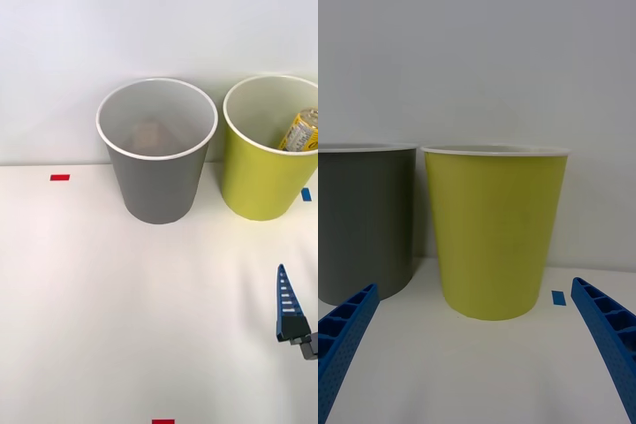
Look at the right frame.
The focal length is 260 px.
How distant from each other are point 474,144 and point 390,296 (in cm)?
28.7

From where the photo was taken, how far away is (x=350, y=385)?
10.49 inches

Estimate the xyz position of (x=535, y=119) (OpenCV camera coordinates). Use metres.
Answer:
(0.096, -0.152, 0.429)

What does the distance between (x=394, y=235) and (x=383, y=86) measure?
0.830 feet

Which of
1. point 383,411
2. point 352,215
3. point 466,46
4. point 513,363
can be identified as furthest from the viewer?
point 466,46

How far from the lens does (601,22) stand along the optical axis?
0.377 meters

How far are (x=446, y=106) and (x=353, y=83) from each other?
0.165 meters

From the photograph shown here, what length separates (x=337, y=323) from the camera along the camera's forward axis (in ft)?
0.391

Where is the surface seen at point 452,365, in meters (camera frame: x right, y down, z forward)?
(-0.028, 0.174, 0.291)

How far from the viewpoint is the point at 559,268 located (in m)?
0.506

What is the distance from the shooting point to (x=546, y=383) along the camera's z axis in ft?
0.896

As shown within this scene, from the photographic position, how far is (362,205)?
33.6 centimetres

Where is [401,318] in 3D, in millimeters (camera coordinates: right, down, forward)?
(-106, 150, 364)

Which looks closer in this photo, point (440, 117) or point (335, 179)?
point (335, 179)

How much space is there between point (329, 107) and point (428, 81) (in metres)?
0.186

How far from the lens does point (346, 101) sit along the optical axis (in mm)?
449

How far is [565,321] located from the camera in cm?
36.3

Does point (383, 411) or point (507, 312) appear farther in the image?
point (507, 312)

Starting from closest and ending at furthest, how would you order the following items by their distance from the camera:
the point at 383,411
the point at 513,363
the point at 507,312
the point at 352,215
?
the point at 383,411, the point at 513,363, the point at 352,215, the point at 507,312

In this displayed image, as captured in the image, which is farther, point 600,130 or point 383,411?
point 600,130

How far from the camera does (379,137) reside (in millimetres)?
464

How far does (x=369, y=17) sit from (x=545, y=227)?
418mm

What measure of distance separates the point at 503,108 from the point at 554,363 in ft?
1.221
